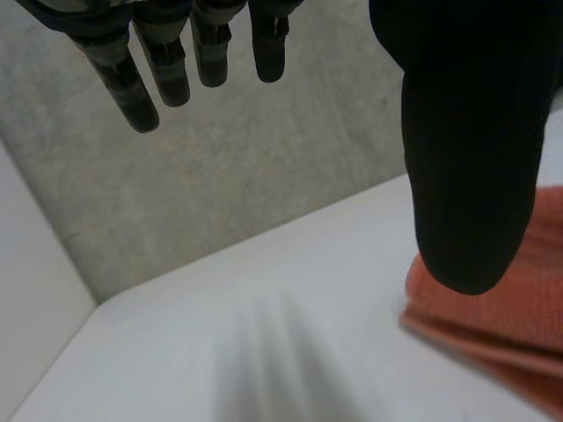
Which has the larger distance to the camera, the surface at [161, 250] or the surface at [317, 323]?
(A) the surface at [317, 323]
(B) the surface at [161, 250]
B
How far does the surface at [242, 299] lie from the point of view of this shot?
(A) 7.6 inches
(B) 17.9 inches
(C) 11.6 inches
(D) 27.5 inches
B
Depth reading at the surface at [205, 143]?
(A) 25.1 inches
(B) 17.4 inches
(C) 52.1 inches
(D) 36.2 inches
A
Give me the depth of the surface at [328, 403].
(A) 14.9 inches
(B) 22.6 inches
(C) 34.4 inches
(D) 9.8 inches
D
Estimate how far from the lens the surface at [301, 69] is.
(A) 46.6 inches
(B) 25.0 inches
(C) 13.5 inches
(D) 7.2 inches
B
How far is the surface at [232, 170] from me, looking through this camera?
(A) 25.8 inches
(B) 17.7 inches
A
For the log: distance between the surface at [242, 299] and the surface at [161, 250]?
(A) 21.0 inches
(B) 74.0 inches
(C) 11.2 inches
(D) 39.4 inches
C
